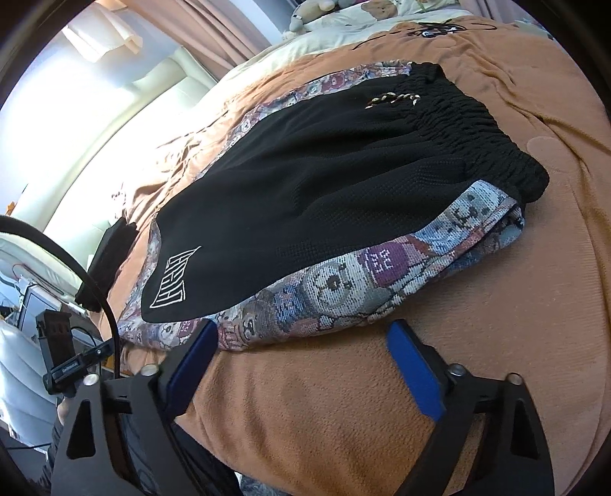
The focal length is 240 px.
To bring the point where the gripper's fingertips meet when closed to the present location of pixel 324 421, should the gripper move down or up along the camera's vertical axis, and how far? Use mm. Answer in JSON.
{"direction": "down", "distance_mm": 46}

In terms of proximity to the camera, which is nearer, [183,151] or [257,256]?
[257,256]

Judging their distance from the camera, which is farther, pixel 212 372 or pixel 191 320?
pixel 191 320

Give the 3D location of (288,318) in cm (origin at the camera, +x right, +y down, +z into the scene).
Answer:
(-0.7, 3.2, 13.7)

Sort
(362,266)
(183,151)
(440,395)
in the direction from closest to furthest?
(440,395) → (362,266) → (183,151)

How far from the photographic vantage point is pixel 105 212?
859mm

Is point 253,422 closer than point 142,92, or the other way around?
point 253,422

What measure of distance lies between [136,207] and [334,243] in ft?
2.729

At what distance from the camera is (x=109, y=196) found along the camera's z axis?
87.2 centimetres

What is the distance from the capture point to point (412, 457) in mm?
73

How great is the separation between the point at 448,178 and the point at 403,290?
0.254 feet

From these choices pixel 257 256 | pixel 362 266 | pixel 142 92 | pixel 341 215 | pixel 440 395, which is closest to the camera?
pixel 440 395

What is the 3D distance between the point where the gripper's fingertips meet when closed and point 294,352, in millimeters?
22

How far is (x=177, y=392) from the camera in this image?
0.222 feet

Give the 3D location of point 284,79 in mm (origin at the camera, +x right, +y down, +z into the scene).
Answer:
(-54, -587, 631)

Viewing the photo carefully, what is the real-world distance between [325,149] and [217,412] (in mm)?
233

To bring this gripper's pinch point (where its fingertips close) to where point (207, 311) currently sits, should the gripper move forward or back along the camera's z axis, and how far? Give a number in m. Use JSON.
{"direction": "forward", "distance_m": 0.061}

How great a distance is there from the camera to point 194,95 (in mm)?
1289

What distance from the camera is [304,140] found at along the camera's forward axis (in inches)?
8.92

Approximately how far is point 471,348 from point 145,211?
87.5 cm

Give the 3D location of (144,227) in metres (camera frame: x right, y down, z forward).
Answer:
(-0.424, -0.094, 0.569)

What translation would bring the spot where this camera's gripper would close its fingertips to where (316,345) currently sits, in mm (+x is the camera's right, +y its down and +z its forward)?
(8, 12, 8)

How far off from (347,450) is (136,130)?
1.524 meters

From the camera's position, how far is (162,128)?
0.885 metres

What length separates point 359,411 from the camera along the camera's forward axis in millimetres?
102

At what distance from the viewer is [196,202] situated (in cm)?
32.4

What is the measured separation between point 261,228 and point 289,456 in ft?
0.557
